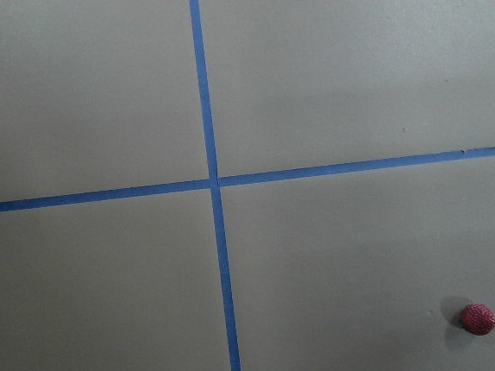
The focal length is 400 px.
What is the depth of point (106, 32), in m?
0.424
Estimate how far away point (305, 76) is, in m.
0.425
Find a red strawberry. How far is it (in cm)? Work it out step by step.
Pixel: (478, 317)
Opposite edges: (478, 304), (478, 335)
Size in the image = 335 - 304 = 31 px
Actual size: about 3.0 cm
Distance from the camera = focal length * actual size / size in the image = 400 * 3.0 / 31 = 38.7 cm
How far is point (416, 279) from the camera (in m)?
0.415
